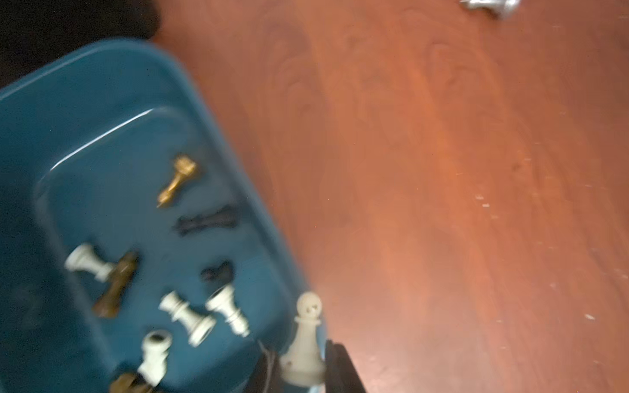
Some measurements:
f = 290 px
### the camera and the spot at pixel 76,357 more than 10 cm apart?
yep

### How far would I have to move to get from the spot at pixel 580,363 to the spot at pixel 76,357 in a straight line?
approximately 37.4 cm

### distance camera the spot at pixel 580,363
approximately 23.6 cm

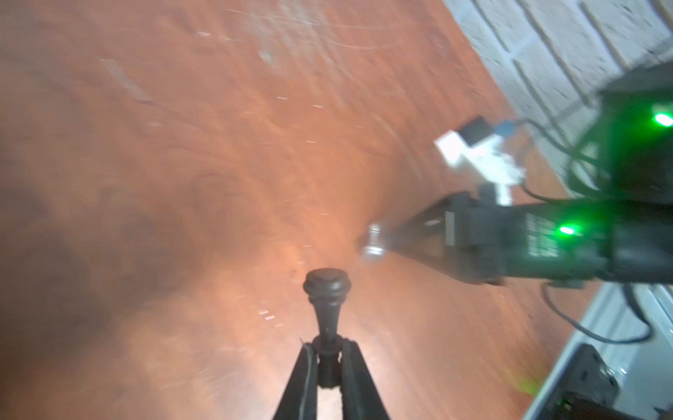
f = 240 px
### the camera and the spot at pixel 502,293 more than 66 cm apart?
nope

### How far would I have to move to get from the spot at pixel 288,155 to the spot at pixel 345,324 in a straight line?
approximately 17.9 cm

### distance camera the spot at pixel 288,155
approximately 26.3 cm

